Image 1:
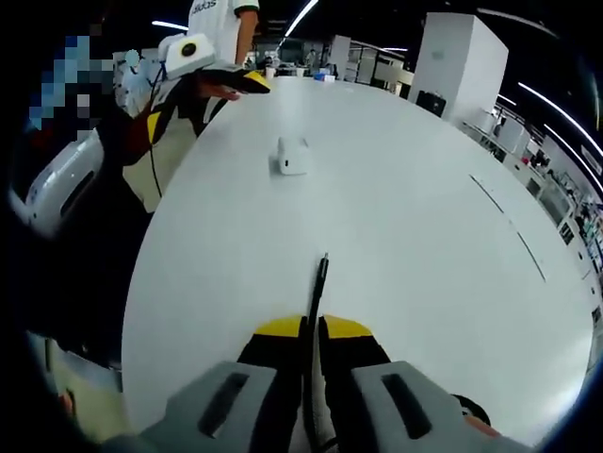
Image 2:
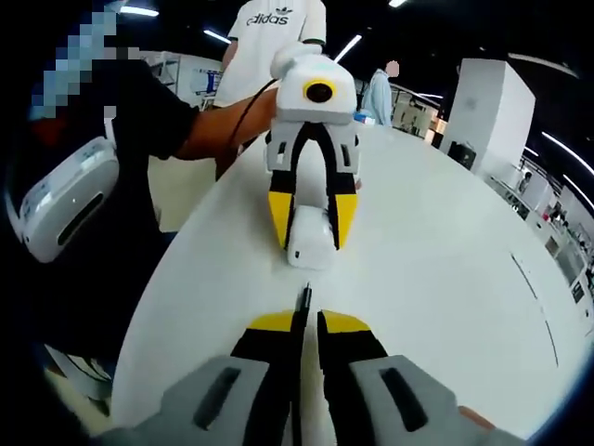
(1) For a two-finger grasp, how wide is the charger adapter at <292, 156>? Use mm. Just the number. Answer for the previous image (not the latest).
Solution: 38
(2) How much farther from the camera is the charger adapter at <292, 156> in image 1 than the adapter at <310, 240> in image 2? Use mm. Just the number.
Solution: 56
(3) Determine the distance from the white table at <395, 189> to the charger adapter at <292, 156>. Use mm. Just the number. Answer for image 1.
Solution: 140
